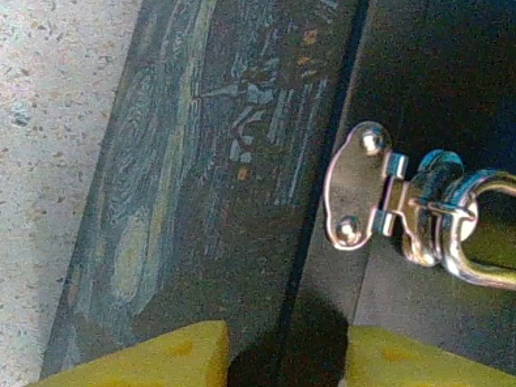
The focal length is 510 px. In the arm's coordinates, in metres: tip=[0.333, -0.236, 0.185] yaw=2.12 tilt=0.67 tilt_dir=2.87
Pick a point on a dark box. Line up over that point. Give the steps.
Dark box: pixel (227, 113)
Spot straight below the gripper: (285, 351)
Offset right in the image ≈ 0.002 m
Offset up in the image ≈ 0.045 m
Image right, in the arm's axes = (cos(yaw), sin(yaw)) = (cos(2.12), sin(2.12)) = (-0.522, 0.853)
Image up, in the arm's axes = (-sin(yaw), cos(yaw)) = (-0.853, -0.522)
Move = offset right × image right + offset up × image up = 0.002 × (-0.522, 0.853) + 0.045 × (-0.853, -0.522) = (-0.039, -0.022) m
Target = tip + move = (0.333, -0.236) + (-0.039, -0.022) = (0.294, -0.258) m
Distance to move = √((-0.039)² + (-0.022)²) = 0.045 m
Lined up to begin with (within 0.02 m)? 0.045 ≥ 0.02, so no
